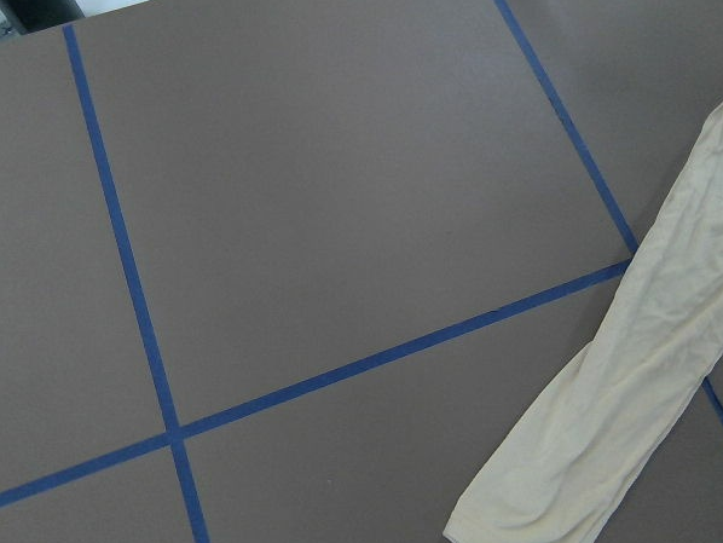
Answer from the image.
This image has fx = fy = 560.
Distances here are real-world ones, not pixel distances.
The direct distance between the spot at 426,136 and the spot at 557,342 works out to 21 centimetres.
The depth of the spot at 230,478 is 42 centimetres.
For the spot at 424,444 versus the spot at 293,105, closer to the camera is the spot at 424,444.
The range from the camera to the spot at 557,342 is 45 centimetres.
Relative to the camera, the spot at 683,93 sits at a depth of 52 centimetres.
